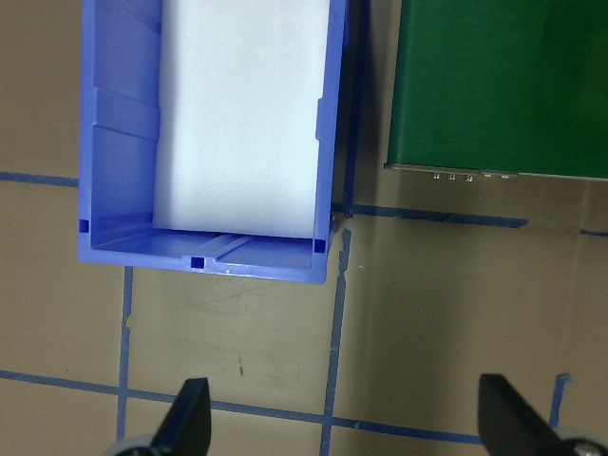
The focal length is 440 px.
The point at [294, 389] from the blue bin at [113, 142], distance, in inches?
12.6 in
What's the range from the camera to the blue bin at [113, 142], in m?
0.375 m
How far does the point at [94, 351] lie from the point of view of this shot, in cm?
51.8 cm
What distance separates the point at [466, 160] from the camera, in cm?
37.9 cm
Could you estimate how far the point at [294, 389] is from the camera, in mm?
494 mm
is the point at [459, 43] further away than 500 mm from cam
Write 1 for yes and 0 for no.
0
